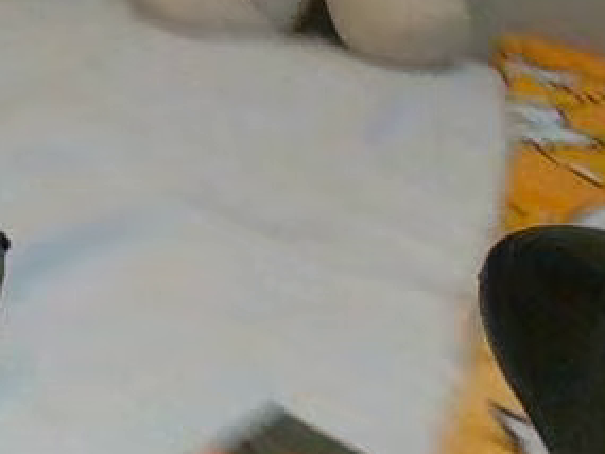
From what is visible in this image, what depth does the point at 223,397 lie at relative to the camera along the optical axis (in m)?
0.431

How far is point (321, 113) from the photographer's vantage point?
34.82 inches

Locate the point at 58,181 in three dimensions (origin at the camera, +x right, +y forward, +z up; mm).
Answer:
(-183, 628, 34)

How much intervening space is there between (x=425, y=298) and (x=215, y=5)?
0.675 metres

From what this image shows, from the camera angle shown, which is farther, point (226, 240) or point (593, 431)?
point (226, 240)

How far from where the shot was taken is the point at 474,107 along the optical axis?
0.978 metres

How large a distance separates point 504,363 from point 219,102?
77.3 centimetres

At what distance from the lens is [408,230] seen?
2.183 feet

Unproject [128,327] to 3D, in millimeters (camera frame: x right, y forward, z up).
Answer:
(-97, 472, -56)

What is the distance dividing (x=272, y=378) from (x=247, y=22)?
770 millimetres

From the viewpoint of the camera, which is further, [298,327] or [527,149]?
[527,149]

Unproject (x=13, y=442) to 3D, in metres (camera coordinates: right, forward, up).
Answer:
(-0.127, 0.370, -0.095)

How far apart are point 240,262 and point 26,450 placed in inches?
9.03

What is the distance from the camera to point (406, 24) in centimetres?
109.5

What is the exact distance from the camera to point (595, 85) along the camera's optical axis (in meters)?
1.136

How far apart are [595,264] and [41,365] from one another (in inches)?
14.80

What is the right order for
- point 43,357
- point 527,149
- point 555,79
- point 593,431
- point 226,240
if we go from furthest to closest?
point 555,79, point 527,149, point 226,240, point 43,357, point 593,431

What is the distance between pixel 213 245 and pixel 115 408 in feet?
0.640

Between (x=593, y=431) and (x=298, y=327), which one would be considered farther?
(x=298, y=327)

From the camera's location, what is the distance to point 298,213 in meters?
0.658

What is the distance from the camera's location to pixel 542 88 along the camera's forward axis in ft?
3.582

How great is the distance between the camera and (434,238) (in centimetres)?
65.6

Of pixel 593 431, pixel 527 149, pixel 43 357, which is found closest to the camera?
pixel 593 431
